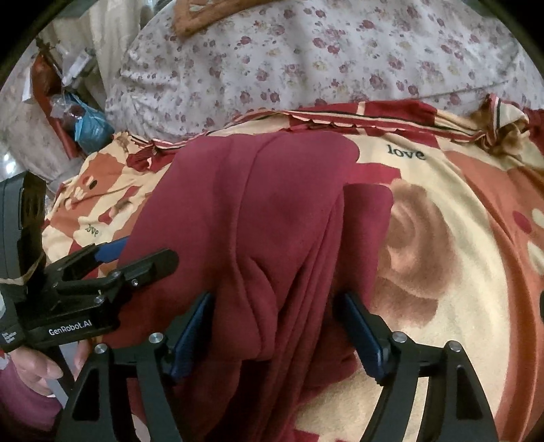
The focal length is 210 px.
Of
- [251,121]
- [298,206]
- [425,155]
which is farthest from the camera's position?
[251,121]

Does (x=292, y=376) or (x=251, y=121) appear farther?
(x=251, y=121)

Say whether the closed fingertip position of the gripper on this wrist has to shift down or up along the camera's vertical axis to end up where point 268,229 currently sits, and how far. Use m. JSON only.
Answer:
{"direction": "up", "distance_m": 0.042}

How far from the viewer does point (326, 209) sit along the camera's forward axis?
0.106 meters

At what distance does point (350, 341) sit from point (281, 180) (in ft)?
0.313

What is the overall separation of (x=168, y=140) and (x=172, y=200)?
464 mm

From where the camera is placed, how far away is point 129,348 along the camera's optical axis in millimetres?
61

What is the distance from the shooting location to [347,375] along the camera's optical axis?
9.0 centimetres

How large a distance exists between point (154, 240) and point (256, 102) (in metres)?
0.352

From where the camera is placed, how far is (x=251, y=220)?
0.109 meters

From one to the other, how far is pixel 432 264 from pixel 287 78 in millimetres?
385

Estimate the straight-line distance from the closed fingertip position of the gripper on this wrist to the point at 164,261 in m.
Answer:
0.080

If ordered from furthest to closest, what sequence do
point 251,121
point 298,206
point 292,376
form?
point 251,121 > point 298,206 > point 292,376

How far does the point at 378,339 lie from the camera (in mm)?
69

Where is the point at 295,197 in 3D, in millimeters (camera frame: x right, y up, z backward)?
(11, 23, -108)

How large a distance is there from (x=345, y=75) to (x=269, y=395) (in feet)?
1.394

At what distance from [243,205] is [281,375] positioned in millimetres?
91

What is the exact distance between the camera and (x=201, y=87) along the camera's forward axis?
385 millimetres

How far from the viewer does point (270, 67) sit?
307mm

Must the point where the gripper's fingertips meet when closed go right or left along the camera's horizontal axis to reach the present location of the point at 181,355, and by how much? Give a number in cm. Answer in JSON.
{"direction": "left", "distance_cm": 3.7}

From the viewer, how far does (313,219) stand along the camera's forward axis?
0.102m

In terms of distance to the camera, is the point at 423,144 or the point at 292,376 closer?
the point at 292,376

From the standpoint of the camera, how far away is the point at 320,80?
28.6cm

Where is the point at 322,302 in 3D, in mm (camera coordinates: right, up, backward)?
(24, -30, -98)

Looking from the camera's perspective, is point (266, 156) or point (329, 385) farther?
point (266, 156)

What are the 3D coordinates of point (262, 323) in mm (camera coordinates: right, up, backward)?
(-5, -35, -84)

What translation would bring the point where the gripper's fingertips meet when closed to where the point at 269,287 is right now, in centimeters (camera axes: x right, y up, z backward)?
(-0.3, 1.6, 3.8)
